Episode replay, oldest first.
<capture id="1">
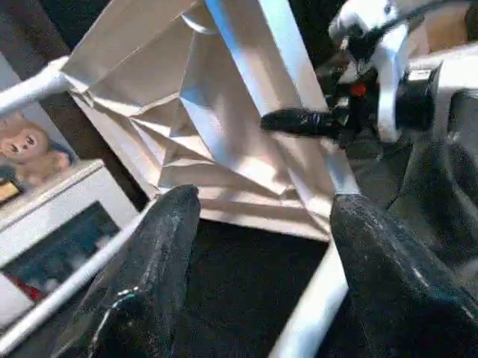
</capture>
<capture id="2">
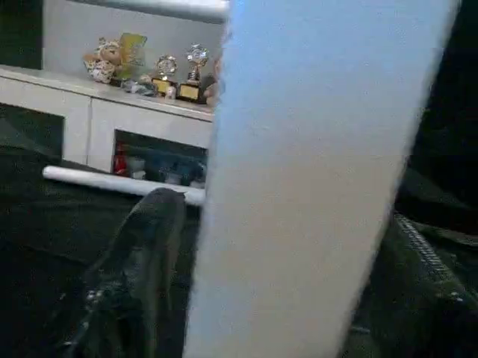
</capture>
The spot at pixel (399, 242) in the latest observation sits 7.3 centimeters from the camera.
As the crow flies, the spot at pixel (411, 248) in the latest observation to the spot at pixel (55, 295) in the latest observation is 29.1 centimeters.
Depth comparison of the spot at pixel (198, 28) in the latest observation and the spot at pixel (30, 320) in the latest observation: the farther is the spot at pixel (198, 28) in the latest observation.
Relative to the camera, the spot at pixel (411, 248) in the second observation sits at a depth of 7.1 centimeters.
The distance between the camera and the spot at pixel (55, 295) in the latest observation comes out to 25.8 centimeters.
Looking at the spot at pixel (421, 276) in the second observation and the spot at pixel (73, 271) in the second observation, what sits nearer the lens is the spot at pixel (421, 276) in the second observation.
